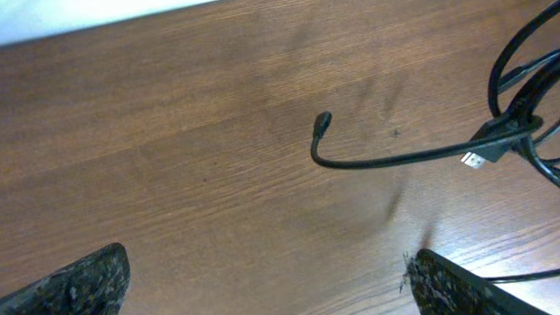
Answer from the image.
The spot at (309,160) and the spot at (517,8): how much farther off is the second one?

3.0 inches, approximately.

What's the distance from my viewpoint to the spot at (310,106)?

Maybe 14.3 inches.

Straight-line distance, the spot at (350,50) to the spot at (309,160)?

I get 6.1 inches.

